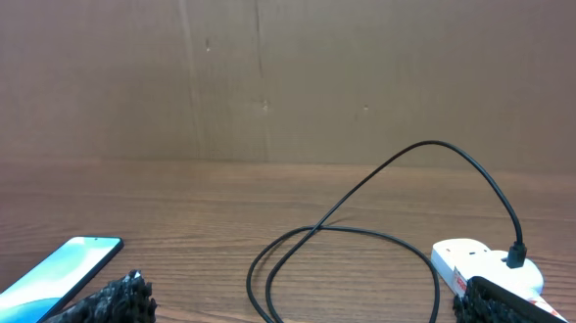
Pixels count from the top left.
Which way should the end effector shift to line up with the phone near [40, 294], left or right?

Left

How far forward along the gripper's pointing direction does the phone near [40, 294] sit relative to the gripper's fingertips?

Approximately 17.4 centimetres

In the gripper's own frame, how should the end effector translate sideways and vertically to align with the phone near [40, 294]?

28.4 centimetres to the left; 18.0 centimetres down

